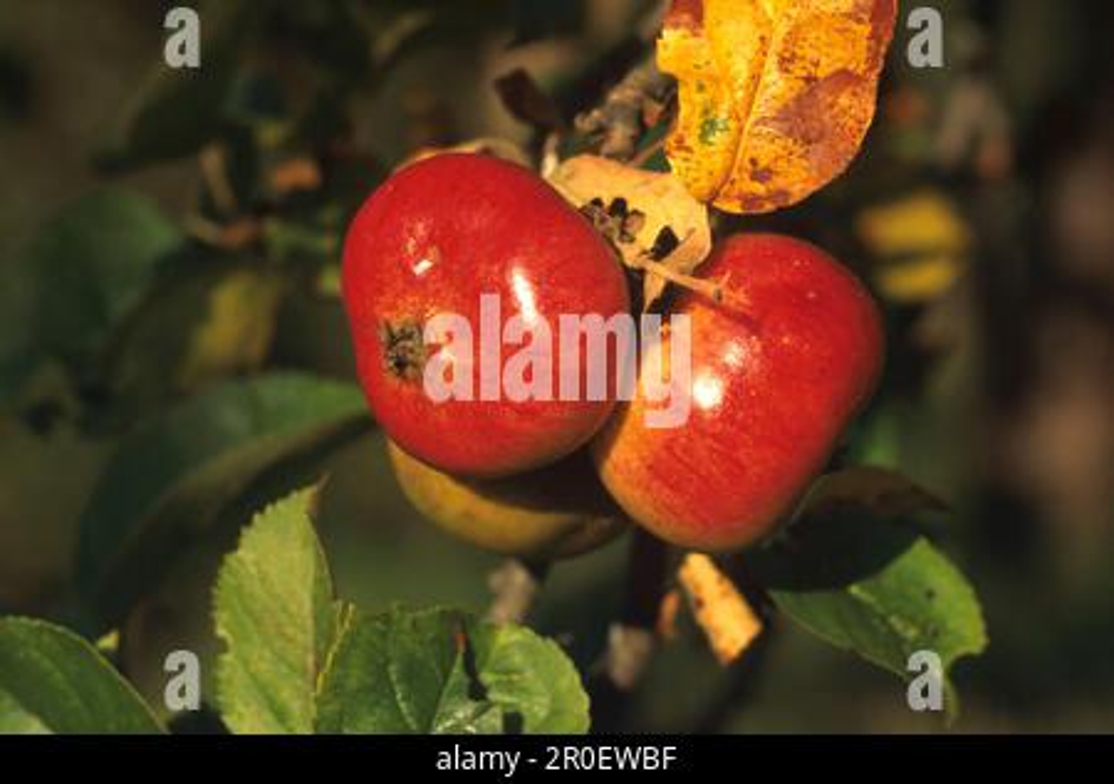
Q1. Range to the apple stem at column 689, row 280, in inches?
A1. 21.2 in, roughly.

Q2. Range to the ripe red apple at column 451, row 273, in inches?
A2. 21.0 in, roughly.

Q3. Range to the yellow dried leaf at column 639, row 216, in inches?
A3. 22.0 in, roughly.

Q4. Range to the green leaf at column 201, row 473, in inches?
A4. 26.6 in, roughly.

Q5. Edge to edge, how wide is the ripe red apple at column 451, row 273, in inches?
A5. I'd say 2.5 in.

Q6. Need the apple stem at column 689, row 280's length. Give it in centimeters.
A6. Somewhere around 2.2 cm.

